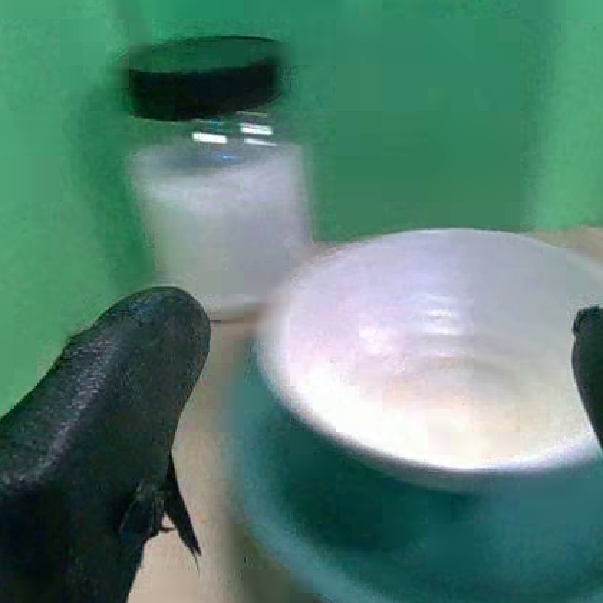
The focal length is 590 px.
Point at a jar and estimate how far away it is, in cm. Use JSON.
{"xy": [218, 185], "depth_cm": 30.6}
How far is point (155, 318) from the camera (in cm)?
8.6
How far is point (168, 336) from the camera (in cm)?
8.6
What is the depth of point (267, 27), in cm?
35.8
